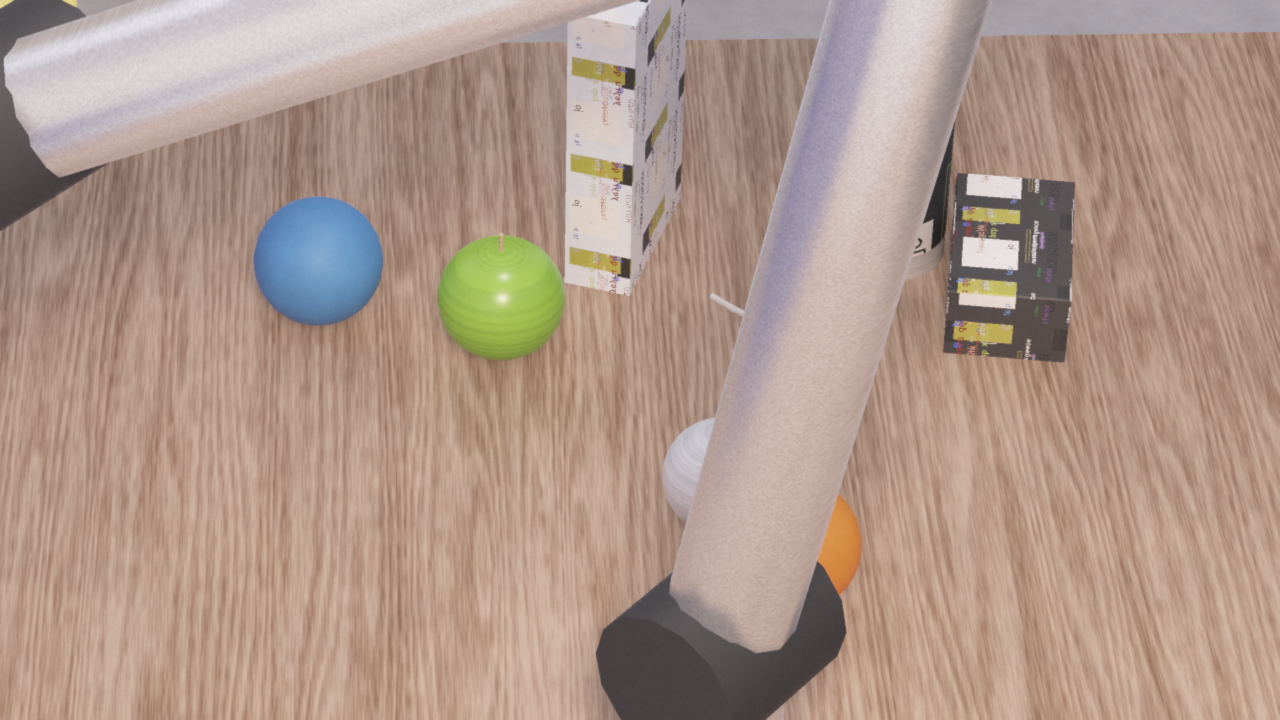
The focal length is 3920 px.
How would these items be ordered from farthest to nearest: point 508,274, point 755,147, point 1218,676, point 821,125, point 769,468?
1. point 755,147
2. point 508,274
3. point 1218,676
4. point 769,468
5. point 821,125

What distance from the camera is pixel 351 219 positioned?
6.576ft

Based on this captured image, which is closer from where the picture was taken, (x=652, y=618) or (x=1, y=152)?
(x=1, y=152)

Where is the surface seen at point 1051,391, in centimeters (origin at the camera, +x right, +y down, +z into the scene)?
(21.0, 1.6, 200.5)

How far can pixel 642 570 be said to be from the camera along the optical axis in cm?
188.9

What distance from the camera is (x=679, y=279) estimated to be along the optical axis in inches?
81.60

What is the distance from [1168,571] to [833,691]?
0.616ft

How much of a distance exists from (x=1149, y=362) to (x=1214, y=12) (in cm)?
159.1

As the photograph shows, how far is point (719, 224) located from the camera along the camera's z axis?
2112 mm

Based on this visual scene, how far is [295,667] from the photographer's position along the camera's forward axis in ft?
6.003

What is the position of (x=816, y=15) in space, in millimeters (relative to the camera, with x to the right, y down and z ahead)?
(160, -312, 3545)

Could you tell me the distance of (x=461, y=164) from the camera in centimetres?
215.1

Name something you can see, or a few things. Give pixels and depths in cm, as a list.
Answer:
- box [622, 139]: 199.9 cm

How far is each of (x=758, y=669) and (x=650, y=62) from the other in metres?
0.457

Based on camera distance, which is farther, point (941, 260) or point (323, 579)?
point (941, 260)

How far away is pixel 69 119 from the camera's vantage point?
1.491 meters

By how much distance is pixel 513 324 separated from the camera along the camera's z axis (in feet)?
6.491

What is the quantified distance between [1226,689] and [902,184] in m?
0.470
